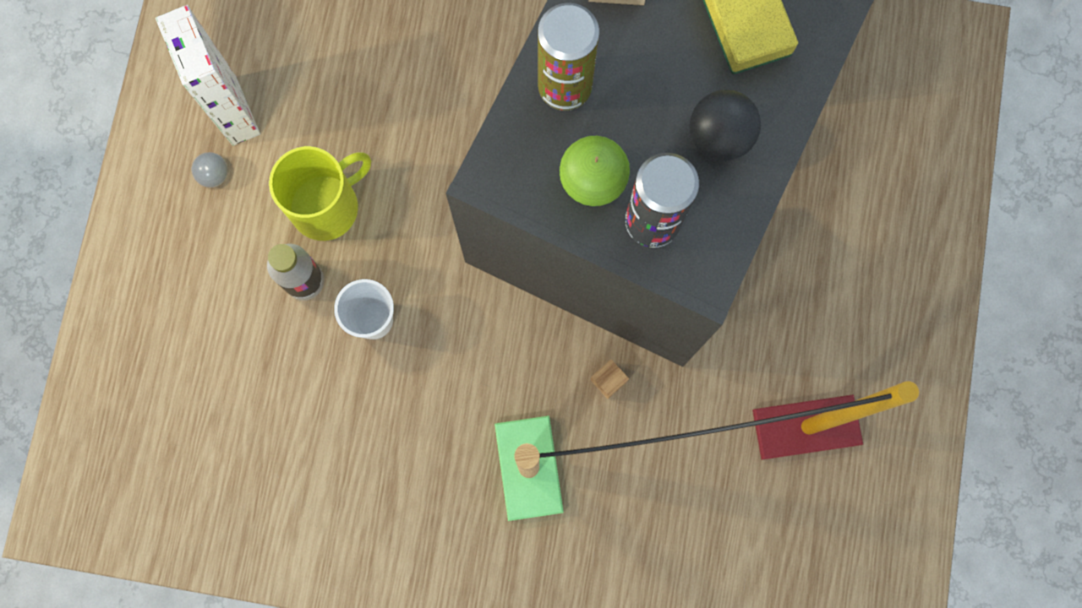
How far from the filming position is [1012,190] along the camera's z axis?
7.664 ft

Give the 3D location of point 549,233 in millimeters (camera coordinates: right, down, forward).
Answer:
(9, -68, 1110)

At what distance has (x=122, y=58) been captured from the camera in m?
2.383

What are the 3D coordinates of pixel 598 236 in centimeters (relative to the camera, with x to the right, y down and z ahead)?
(5.5, -6.5, 111.0)

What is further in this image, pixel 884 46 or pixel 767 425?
pixel 884 46

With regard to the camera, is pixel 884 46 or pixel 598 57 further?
pixel 884 46

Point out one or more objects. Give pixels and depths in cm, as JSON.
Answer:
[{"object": "ball", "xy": [724, 125], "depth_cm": 106.3}]

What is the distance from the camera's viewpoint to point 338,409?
1383mm

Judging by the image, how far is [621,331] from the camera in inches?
53.57

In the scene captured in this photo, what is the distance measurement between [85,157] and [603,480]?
1.482 meters

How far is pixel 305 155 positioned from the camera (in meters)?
1.349

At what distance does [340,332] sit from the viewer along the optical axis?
1.400 metres

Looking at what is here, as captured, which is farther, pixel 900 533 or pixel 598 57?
pixel 900 533

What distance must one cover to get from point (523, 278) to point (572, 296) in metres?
0.068

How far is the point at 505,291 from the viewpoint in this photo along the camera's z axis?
1410mm

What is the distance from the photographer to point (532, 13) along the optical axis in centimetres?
147.7

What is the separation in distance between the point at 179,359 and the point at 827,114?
851 millimetres

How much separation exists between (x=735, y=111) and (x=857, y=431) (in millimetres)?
484
